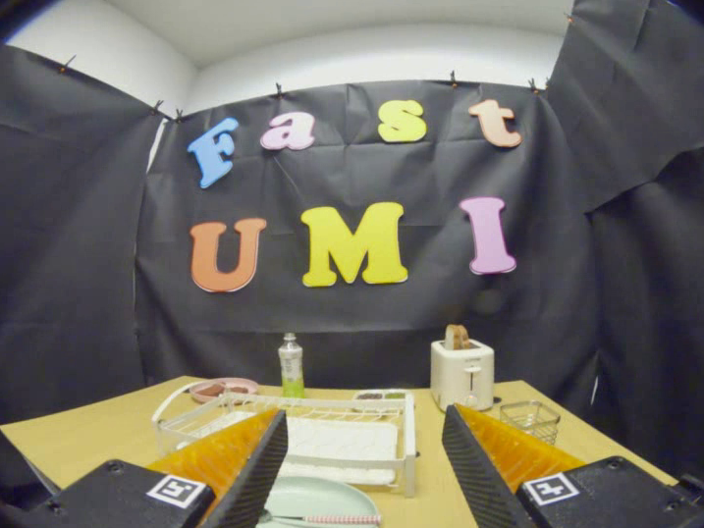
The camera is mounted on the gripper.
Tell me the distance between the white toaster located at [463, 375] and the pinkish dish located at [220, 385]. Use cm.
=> 66.7
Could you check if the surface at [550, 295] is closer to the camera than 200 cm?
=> yep
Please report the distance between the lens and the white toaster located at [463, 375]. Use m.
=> 0.609
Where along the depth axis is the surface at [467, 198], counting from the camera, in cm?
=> 103.5
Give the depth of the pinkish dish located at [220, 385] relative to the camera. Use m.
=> 0.798
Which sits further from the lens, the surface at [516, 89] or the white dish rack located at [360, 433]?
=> surface at [516, 89]
